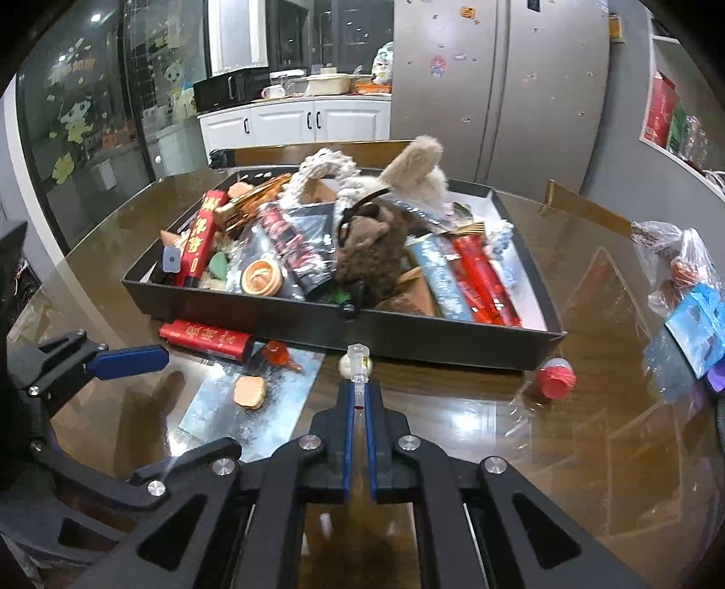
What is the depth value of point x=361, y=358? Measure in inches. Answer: Close to 5.3 in.
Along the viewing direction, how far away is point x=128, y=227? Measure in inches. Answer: 12.5 in from the camera.
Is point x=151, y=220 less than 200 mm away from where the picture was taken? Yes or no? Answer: No
